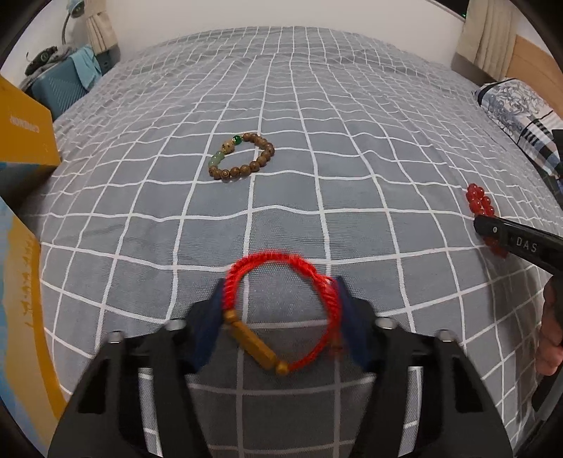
[request] Calculate the distance from the grey checked bedspread at column 316, row 158 to pixel column 401, row 141. I need it in inches.
[reply] 5.0 in
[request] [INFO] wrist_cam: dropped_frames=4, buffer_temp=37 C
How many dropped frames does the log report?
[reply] 4 dropped frames
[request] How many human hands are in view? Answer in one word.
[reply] One
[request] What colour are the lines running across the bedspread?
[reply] The lines on the bedspread are white.
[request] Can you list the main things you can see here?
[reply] I can see a bed with a checked cover, some beaded bracelets, black gripper parts, a patterned pillow and part of a hand.
